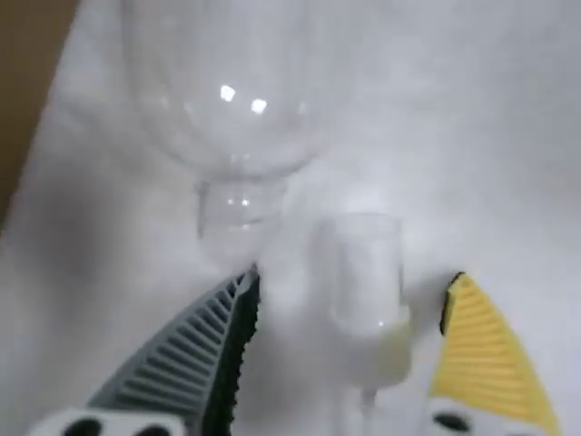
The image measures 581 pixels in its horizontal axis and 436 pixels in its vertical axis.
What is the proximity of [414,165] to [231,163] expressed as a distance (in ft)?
0.182

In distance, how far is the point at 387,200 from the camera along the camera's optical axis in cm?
12.8

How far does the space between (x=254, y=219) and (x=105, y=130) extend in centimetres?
5.1

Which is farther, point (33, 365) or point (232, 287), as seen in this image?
point (33, 365)

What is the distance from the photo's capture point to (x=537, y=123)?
121 millimetres

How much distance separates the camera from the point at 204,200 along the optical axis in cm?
12.5

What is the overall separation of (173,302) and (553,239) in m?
0.123

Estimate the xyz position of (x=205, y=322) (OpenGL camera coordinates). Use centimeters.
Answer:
(-2.1, -2.6, -10.1)

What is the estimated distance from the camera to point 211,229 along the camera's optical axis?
0.128 meters

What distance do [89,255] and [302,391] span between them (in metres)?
0.086

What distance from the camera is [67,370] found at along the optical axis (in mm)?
145

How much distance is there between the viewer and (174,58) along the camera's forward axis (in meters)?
0.115

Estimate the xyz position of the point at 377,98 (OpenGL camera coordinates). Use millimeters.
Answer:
(25, 35, -121)

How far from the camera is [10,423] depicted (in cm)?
15.1

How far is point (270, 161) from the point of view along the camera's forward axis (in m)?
0.122

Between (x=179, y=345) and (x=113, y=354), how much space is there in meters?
0.062

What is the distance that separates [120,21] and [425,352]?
0.457 feet

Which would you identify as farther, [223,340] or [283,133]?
[283,133]

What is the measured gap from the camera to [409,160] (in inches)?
4.93

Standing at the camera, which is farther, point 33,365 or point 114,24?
point 33,365

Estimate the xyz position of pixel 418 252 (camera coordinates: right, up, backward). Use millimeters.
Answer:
(41, -11, -132)
